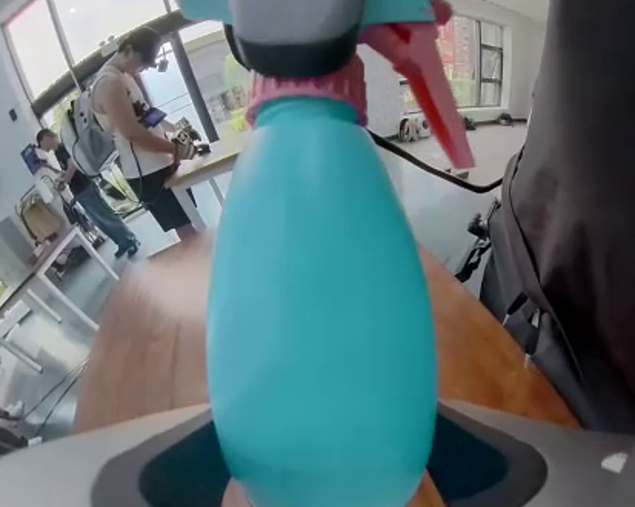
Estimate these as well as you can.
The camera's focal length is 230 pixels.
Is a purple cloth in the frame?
no
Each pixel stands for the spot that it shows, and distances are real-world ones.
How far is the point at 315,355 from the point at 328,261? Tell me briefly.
Somewhere around 26 millimetres.
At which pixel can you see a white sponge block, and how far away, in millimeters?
I can't answer that: there isn't a white sponge block in the photo.
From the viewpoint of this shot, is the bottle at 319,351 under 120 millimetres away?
yes
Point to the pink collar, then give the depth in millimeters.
302,86, 81 millimetres
